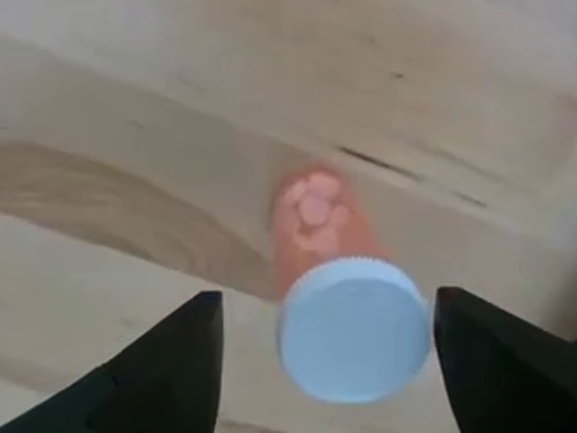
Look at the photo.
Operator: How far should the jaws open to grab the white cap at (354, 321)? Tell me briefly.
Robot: Something like 2.5 cm.
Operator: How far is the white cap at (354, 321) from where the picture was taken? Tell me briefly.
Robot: Estimated at 9.4 cm.
